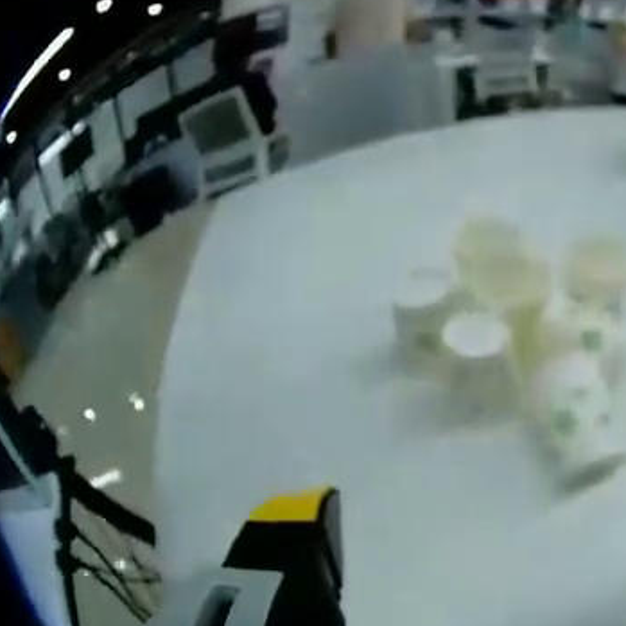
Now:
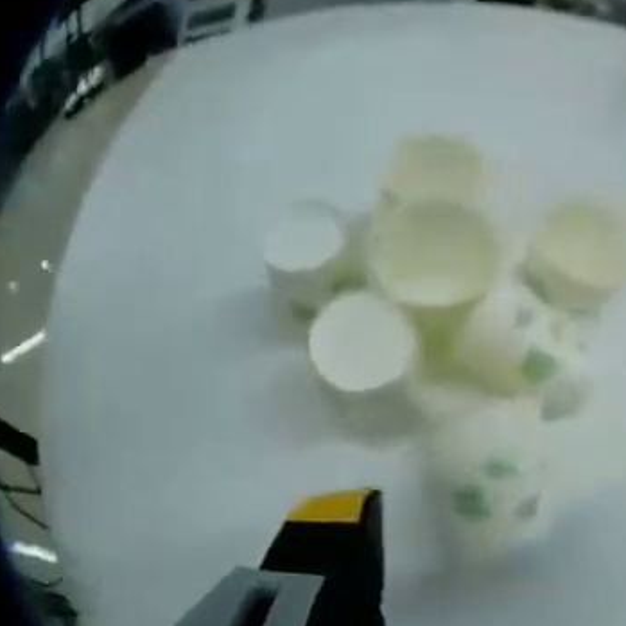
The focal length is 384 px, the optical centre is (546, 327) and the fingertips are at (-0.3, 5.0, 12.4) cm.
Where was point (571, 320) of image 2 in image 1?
[604, 312]
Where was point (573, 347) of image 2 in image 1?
[610, 324]
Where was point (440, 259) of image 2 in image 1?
[511, 286]
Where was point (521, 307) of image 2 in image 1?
[569, 307]
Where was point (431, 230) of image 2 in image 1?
[501, 270]
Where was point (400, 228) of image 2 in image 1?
[481, 272]
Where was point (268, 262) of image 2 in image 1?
[396, 304]
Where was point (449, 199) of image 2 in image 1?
[504, 254]
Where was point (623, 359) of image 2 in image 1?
out of view
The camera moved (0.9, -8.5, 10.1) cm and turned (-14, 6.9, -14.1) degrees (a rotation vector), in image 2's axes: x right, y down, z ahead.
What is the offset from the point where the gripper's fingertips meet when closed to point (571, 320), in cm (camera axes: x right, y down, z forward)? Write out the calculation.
Same point in image 1: (604, 312)
Lens distortion: small
With the camera's turn undone = (604, 312) rotated by (14, -6.9, 14.1) degrees = (572, 226)
Parallax in y = 226 - 320 = -94 px
Pixels from centre = 226 - 327 = -101 px
Depth = (focal length * move down - pixels from centre * move ahead) / parallax = (384 * (-8.5) - (-101) * 10.1) / (-94) = (-3264 - (-1020.1)) / (-94) = -2243.9 / (-94) = 23.9 cm
Right of the camera = (x - centre x) * depth / focal length = (571 - 546) * 23.9 / 384 = 1.6 cm
Down from the camera = (y - centre y) * depth / focal length = (320 - 327) * 23.9 / 384 = -0.4 cm
From the fingertips = (right, down, depth) - fingertips = (1.6, -0.4, 23.9) - (-0.3, 5.0, 12.4) = (1.9, -5.4, 11.5) cm
Between the fingers? no
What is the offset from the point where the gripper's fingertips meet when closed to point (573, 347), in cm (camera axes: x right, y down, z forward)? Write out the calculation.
Same point in image 1: (610, 324)
Lens distortion: small
With the camera's turn undone = (610, 324) rotated by (14, -6.9, 14.1) degrees = (575, 240)
Parallax in y = 240 - 347 = -107 px
Pixels from centre = 240 - 327 = -87 px
Depth = (focal length * move down - pixels from centre * move ahead) / parallax = (384 * (-8.5) - (-87) * 10.1) / (-107) = (-3264 - (-878.7)) / (-107) = -2385.3 / (-107) = 22.3 cm
Right of the camera = (x - centre x) * depth / focal length = (573 - 546) * 22.3 / 384 = 1.6 cm
Down from the camera = (y - centre y) * depth / focal length = (347 - 327) * 22.3 / 384 = 1.2 cm
From the fingertips = (right, down, depth) - fingertips = (1.6, 1.2, 22.3) - (-0.3, 5.0, 12.4) = (1.9, -3.8, 9.9) cm
Between the fingers? no
